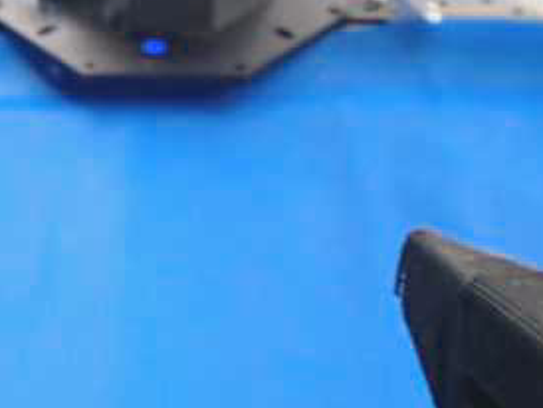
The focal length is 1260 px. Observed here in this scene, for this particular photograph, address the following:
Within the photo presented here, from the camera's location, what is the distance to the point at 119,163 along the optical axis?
0.613 m

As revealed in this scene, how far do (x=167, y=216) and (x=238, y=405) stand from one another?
11.3 cm

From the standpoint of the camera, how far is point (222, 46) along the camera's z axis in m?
0.651

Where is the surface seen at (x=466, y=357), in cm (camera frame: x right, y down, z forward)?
(2.1, 1.7, 13.8)

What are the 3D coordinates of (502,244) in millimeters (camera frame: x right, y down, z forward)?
(106, 19, 593)

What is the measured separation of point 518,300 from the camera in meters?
0.129

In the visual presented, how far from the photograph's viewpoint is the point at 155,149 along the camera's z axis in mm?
622

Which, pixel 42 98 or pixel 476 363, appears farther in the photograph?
pixel 42 98

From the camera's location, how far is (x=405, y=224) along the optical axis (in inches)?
23.50

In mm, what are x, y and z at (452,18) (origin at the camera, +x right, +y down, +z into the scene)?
(96, -99, 682)

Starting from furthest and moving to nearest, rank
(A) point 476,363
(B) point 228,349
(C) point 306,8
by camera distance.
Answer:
(C) point 306,8, (B) point 228,349, (A) point 476,363

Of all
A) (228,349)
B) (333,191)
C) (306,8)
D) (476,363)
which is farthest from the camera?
(306,8)

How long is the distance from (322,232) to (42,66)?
0.178 metres

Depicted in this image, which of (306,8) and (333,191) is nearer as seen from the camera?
(333,191)

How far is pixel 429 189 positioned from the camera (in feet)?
2.021

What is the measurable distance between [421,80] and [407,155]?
0.057 meters

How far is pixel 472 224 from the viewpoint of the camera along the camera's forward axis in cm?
60.1

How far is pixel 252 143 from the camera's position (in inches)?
24.84

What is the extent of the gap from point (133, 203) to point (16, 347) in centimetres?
10.1

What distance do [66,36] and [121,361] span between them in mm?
201

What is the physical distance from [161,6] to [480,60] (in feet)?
0.564

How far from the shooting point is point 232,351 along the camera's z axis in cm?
53.2

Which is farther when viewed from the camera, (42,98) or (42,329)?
(42,98)
